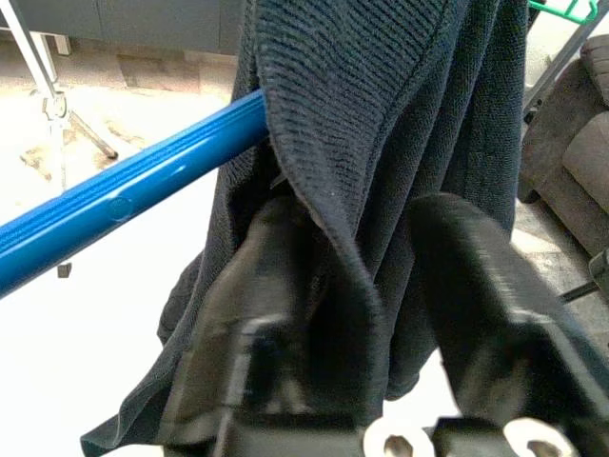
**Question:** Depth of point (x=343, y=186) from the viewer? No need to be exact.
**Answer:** approx. 8 centimeters

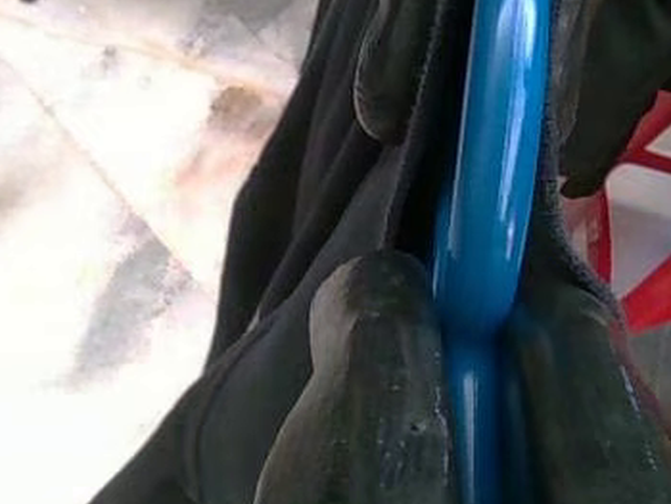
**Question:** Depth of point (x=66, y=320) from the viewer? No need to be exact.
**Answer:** approx. 87 centimeters

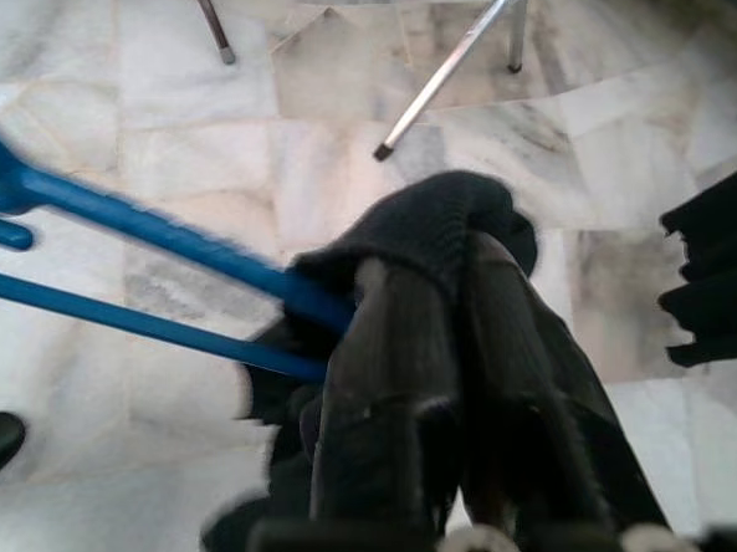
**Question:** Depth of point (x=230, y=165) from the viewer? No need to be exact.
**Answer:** approx. 87 centimeters

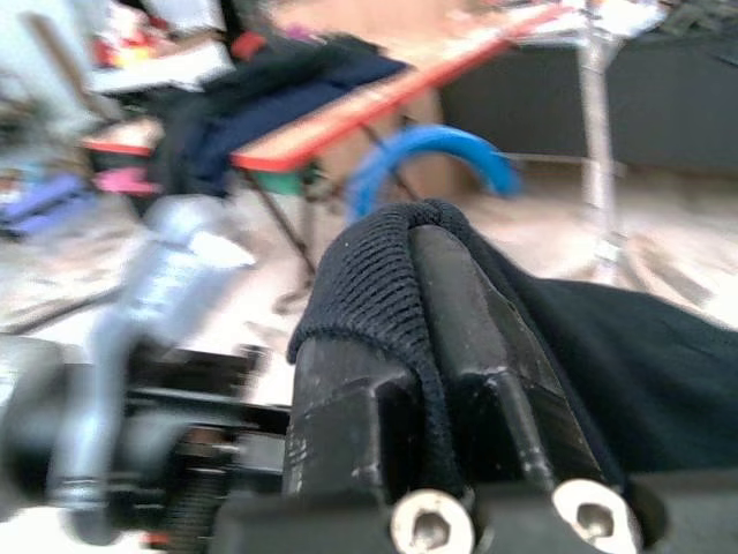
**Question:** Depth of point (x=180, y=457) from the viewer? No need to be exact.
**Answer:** approx. 14 centimeters

